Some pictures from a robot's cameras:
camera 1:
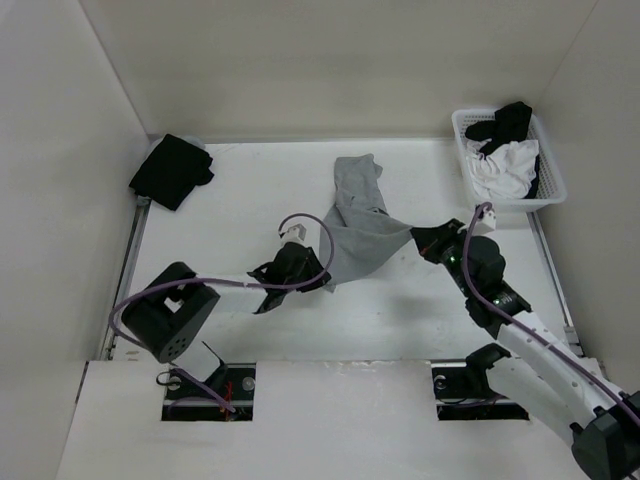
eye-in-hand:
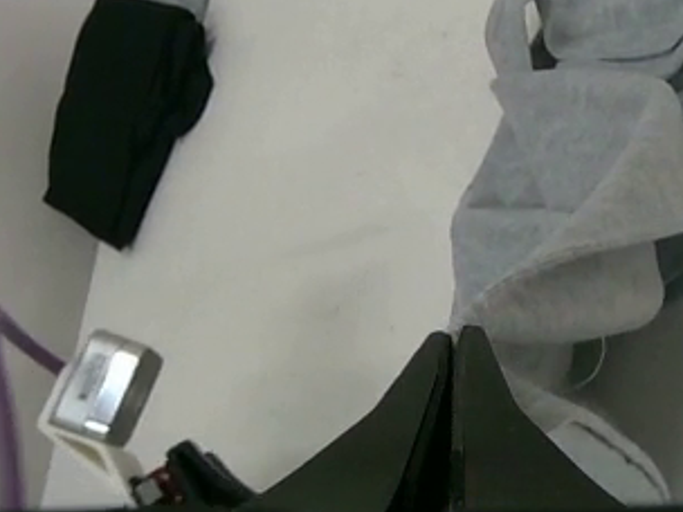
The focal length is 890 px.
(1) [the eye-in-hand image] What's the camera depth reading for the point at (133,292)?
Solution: around 76.9 cm
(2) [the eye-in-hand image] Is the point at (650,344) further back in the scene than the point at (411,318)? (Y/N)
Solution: N
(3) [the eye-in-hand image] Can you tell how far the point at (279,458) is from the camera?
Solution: around 53.0 cm
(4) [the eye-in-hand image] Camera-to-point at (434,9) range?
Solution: around 53.4 cm
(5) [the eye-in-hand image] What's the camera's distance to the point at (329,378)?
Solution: around 51.4 cm
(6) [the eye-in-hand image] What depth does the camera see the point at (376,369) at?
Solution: around 48.1 cm
